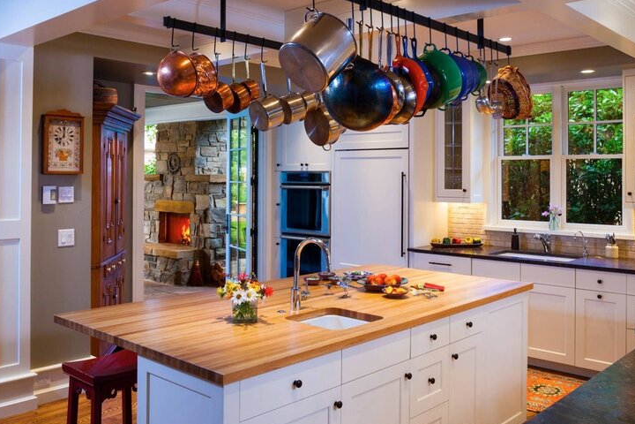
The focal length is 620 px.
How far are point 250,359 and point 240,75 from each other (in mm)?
3640

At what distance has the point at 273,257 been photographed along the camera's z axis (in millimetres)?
6409

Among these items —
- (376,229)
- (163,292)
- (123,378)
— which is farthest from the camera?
(163,292)

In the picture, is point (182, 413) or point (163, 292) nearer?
point (182, 413)

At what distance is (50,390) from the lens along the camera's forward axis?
13.6 feet

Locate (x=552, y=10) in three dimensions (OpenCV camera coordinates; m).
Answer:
(1.26, -1.08, 3.37)

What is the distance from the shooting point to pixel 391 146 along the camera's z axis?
5.48 meters

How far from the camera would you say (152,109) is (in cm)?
917

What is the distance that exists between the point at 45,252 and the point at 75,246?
22 centimetres

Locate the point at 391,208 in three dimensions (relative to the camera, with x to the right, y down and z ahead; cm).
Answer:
(65, -3, 550)

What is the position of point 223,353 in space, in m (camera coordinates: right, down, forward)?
(-0.34, 0.51, 2.22)

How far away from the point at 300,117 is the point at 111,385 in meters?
1.63

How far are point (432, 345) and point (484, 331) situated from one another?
526mm

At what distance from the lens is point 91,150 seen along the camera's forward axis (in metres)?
4.41

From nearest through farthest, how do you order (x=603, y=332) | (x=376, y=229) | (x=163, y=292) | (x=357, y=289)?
(x=357, y=289), (x=603, y=332), (x=376, y=229), (x=163, y=292)

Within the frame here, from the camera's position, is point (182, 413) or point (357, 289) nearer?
point (182, 413)

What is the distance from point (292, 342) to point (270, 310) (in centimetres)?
60

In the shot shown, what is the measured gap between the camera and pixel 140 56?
15.1ft

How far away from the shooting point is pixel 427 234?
568 centimetres

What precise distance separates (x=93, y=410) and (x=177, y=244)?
266 inches

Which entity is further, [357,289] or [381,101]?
[357,289]

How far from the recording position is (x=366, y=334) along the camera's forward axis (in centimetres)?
259

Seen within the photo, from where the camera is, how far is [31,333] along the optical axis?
408 centimetres
